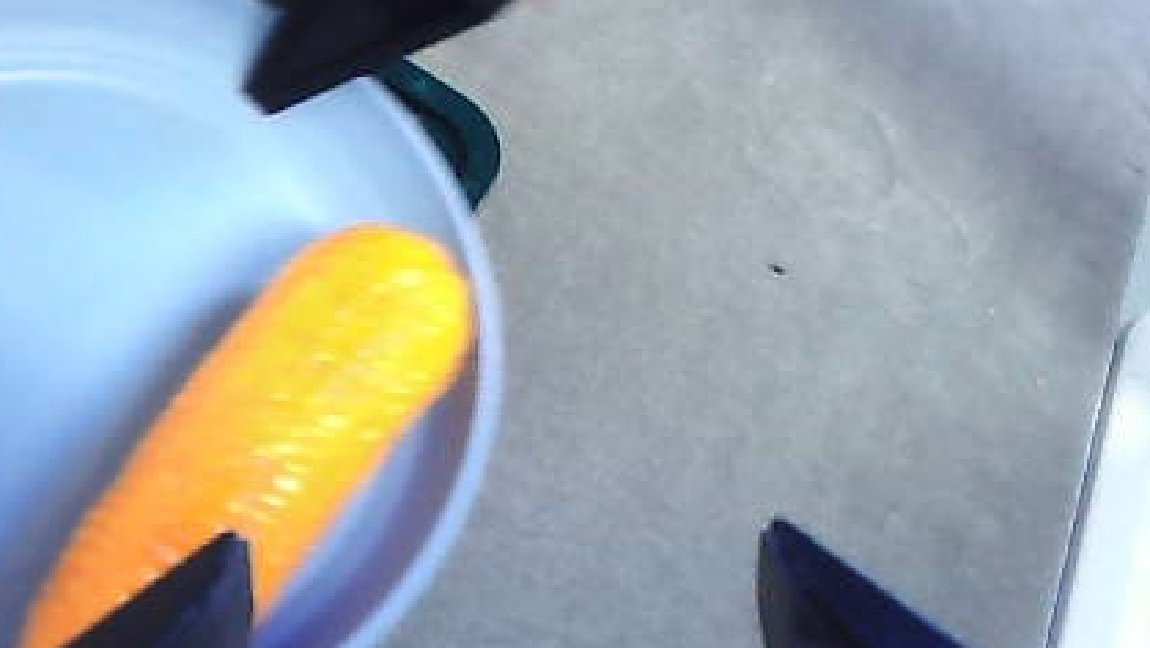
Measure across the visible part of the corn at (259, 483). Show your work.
Actual size ~ 4.8 cm
Edge pixels: (166, 407), (322, 534)
Size in the image = sqrt((322 - 166)**2 + (534 - 407)**2) = 201 px
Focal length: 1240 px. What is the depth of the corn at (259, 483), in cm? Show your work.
Depth = focal length * actual size / size in the image = 1240 * 4.8 / 201 = 29.6 cm
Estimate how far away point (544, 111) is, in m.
0.45
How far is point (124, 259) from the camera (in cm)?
34.4
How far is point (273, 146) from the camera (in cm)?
36.9
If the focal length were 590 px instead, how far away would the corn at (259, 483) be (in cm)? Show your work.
Depth = focal length * actual size / size in the image = 590 * 4.8 / 201 = 14.1 cm
